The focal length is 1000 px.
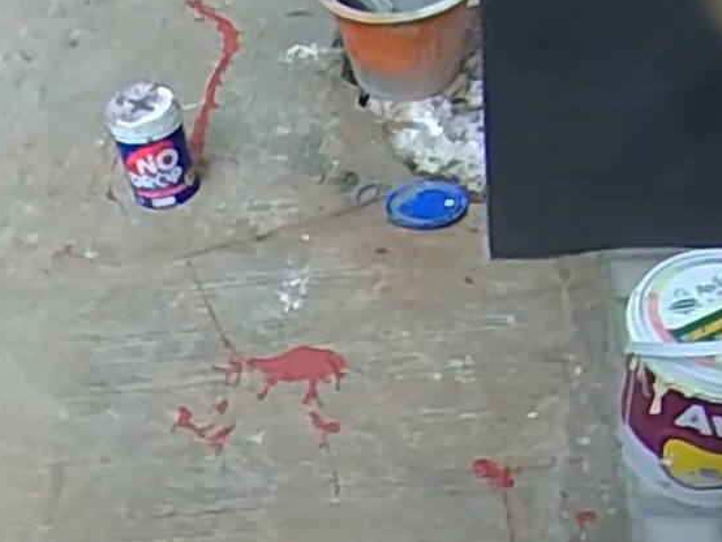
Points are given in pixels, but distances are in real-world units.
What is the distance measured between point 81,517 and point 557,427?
1.807 feet

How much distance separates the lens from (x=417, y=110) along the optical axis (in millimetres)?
1819

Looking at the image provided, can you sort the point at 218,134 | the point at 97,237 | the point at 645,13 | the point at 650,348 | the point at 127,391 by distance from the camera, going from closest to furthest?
the point at 650,348 → the point at 645,13 → the point at 127,391 → the point at 97,237 → the point at 218,134

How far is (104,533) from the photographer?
1124 mm

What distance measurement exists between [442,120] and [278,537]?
3.023ft

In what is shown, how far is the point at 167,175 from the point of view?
1532 mm

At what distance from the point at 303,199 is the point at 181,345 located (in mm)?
346

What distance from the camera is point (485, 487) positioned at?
1.095m

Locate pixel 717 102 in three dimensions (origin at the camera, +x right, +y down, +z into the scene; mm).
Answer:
(437, -207, 1216)

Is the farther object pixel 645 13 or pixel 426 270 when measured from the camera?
pixel 426 270

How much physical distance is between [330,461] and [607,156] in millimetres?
537

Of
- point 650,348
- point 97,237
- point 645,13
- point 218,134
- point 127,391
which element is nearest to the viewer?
point 650,348

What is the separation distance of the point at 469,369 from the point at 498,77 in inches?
14.24

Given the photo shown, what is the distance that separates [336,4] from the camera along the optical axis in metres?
1.822

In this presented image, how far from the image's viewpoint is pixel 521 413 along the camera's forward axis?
116.5 centimetres

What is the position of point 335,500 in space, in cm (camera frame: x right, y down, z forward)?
(-2.8, 25.5, 110.8)

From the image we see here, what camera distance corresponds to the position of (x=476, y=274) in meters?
1.349

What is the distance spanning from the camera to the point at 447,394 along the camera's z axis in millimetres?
1197

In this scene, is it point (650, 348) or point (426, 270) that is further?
point (426, 270)

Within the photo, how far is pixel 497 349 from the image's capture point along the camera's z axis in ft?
4.073

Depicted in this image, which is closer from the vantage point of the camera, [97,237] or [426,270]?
[426,270]

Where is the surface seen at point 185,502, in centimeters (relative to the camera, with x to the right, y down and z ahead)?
(-19.9, 26.3, 114.2)

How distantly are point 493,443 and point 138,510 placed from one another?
41.0cm
